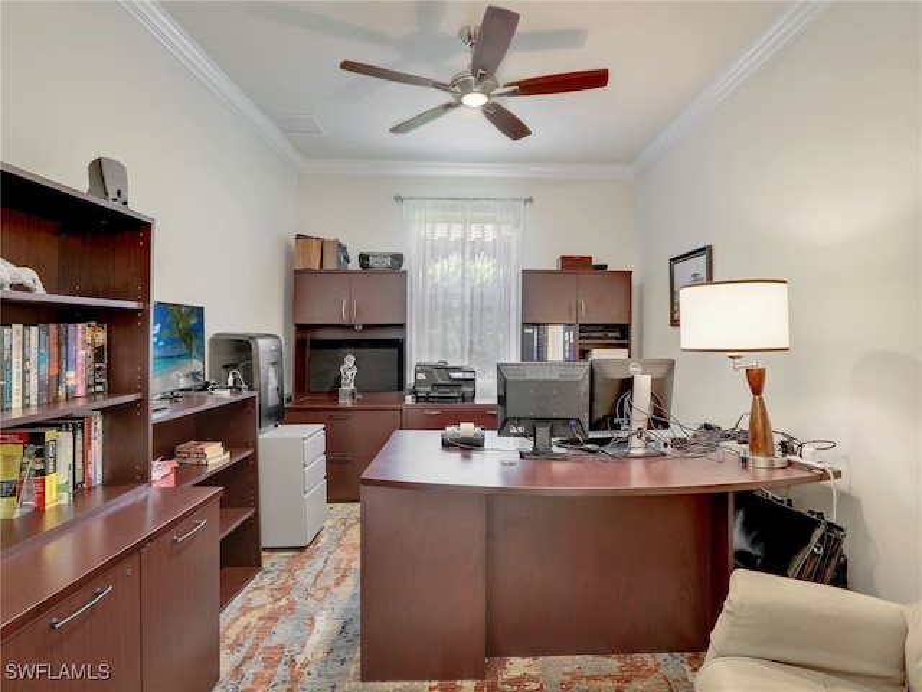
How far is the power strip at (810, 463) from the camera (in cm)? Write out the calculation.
Edge pixels: (786, 457), (829, 468)
Actual size ≈ 17.7 cm
Size in pixels = √((829 − 786)² + (468 − 457)²) = 44 px
Focal length ≈ 460 px
Depth = focal length × actual size ÷ size in pixels = 460 × 17.7 ÷ 44 = 185.0 cm
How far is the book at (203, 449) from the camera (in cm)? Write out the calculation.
Edge pixels: (174, 451), (225, 450)
Actual size ≈ 25.3 cm
Size in pixels = √((225 − 174)² + (451 − 450)²) = 51 px
Depth = focal length × actual size ÷ size in pixels = 460 × 25.3 ÷ 51 = 228.2 cm
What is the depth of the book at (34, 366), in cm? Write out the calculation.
Edge pixels: (34, 325), (33, 406)
Actual size ≈ 24.8 cm
Size in pixels = √((34 − 33)² + (406 − 325)²) = 81 px
Depth = focal length × actual size ÷ size in pixels = 460 × 24.8 ÷ 81 = 140.8 cm
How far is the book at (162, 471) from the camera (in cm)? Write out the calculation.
Edge pixels: (164, 459), (164, 487)
Actual size ≈ 12.2 cm
Size in pixels = 487 − 459 = 28 px
Depth = focal length × actual size ÷ size in pixels = 460 × 12.2 ÷ 28 = 200.4 cm
